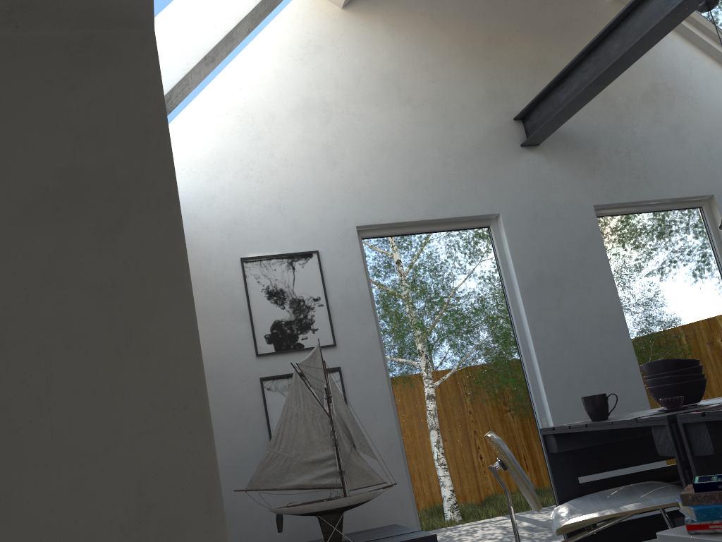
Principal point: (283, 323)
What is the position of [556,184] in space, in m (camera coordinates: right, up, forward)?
(1.82, 0.92, 4.10)

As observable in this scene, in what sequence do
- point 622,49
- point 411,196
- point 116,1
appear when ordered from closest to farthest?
point 116,1, point 622,49, point 411,196

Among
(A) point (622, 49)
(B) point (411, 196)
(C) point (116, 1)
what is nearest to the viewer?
(C) point (116, 1)

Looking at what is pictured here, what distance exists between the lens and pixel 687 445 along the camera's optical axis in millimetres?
2067

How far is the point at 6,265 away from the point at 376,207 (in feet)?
8.69

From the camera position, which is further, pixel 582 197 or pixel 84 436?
pixel 582 197

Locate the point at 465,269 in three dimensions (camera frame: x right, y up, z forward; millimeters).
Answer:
(1158, 347, 3935)

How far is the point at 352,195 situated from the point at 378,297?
65 centimetres

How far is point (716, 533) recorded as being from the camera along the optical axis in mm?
1631

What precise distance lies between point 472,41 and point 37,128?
3.53 m

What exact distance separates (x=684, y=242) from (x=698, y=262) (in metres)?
0.17

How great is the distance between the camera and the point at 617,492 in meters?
2.64

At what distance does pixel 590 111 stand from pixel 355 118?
1.72m

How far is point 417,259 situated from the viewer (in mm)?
3886

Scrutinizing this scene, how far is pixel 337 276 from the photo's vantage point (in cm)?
366

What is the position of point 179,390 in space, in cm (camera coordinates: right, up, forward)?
(-27, -17, 157)

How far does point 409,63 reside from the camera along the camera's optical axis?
4093 millimetres

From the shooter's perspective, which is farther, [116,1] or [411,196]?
[411,196]

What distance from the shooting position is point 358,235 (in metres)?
3.81

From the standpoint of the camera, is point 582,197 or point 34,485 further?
point 582,197

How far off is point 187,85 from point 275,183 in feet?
3.48

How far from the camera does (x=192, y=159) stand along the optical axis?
3657 mm

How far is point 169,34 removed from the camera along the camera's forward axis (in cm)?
269
